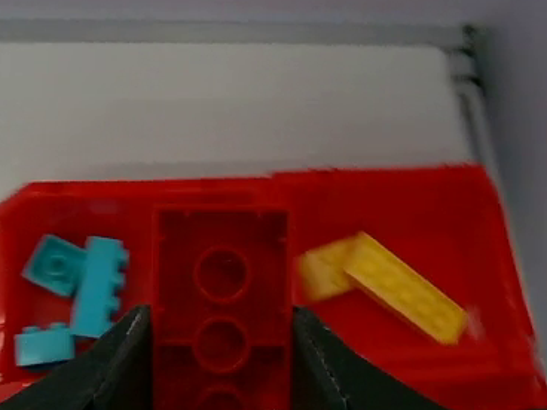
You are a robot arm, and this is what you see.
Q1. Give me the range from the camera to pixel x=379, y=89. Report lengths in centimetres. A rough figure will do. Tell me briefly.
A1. The camera is separated from pixel x=379, y=89 by 49 cm.

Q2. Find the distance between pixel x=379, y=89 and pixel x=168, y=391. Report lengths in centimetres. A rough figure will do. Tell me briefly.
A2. Straight-line distance, pixel x=379, y=89 to pixel x=168, y=391: 40 cm.

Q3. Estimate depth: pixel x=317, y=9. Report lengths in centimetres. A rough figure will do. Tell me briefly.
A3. Pixel x=317, y=9 lies at roughly 51 cm from the camera.

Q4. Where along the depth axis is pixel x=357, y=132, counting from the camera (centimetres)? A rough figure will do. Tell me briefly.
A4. The distance from the camera to pixel x=357, y=132 is 47 cm.

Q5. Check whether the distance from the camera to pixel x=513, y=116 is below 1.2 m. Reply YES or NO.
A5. YES

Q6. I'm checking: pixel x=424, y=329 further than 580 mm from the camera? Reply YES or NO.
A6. NO

